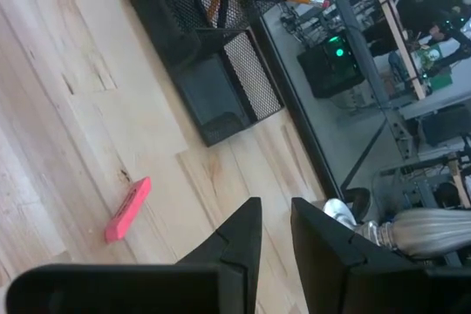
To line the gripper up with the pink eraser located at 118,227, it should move 10 cm left and 5 cm down.
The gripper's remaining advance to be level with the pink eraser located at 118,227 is 6 cm.
